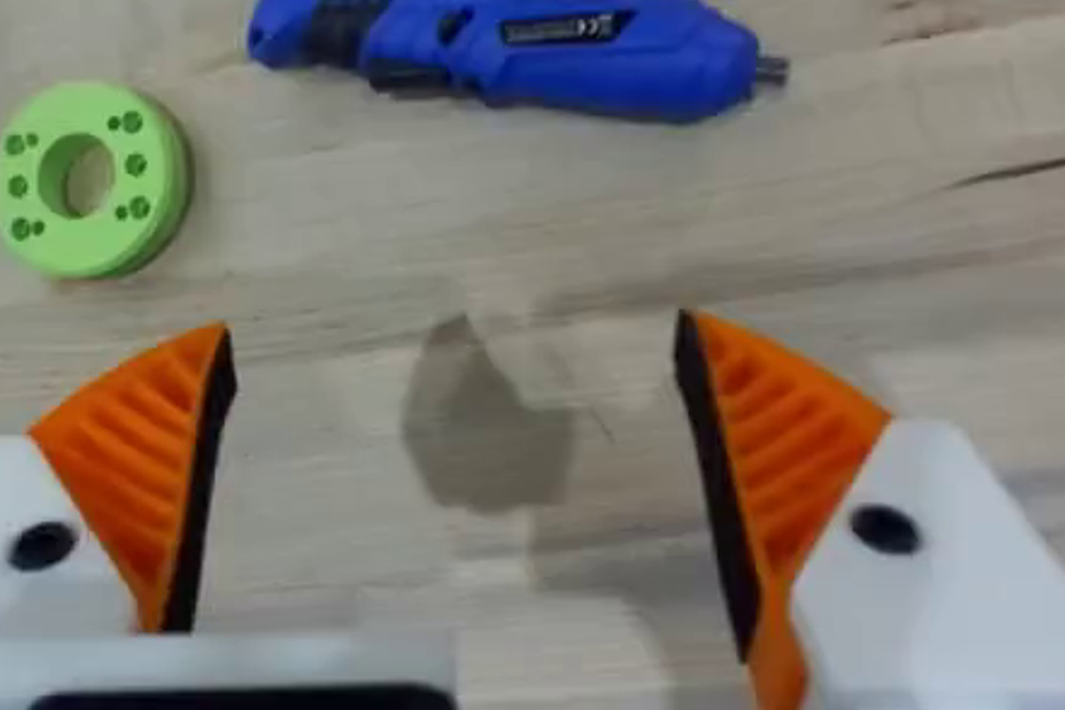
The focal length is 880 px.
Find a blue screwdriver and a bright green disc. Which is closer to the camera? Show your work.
Blue screwdriver: pixel (505, 37), depth ≈ 33.4 cm
Bright green disc: pixel (80, 117), depth ≈ 38.8 cm
Compare the depths: 33.4 < 38.8
Closer to the camera: blue screwdriver
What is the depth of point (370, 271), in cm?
38.0
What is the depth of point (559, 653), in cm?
35.2
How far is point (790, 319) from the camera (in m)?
0.348
